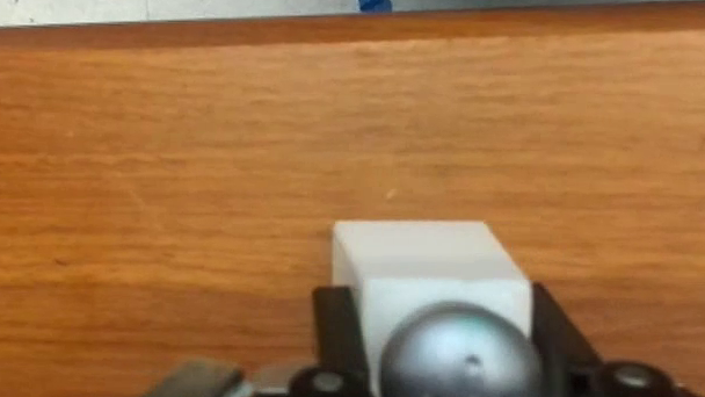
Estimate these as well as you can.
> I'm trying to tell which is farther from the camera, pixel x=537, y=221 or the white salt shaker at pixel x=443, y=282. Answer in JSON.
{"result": "pixel x=537, y=221"}
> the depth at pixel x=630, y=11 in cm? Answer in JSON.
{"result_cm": 20.2}
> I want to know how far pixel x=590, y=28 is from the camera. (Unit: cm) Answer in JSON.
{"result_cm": 19.9}
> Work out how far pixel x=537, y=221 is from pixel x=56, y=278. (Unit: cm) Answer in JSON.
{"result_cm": 12.4}
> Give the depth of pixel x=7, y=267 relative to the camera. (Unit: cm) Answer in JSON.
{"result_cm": 22.1}
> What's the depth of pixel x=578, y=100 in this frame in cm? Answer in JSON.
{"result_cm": 20.0}
